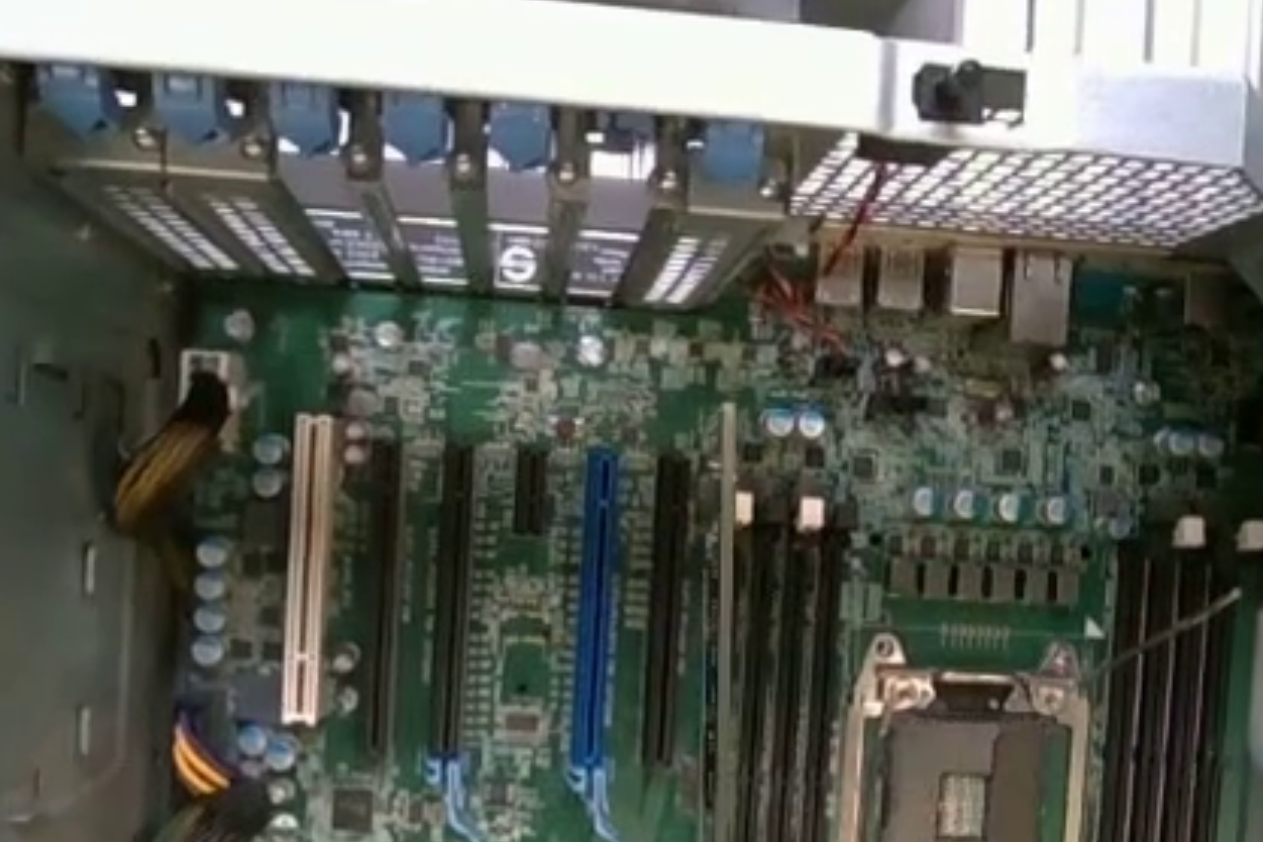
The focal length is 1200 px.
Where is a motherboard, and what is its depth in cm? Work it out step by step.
Pixel: (834, 604)
Edges: (179, 681), (1239, 651)
Apparent span = √((1239 - 179)² + (681 - 651)²) = 1060 px
True span ≈ 31.7 cm
Depth = focal length · true span / apparent span = 1200 · 31.7 / 1060 = 35.9 cm
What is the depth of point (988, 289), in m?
0.328
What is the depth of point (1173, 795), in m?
0.365
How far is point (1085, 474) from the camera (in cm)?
36.2
